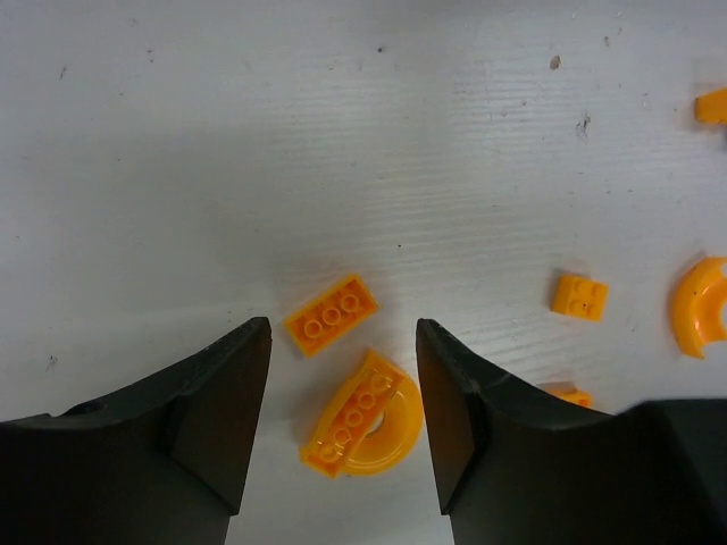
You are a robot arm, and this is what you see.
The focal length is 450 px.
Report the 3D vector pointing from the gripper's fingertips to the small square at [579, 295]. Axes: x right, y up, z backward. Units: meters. 0.090, 0.010, -0.025
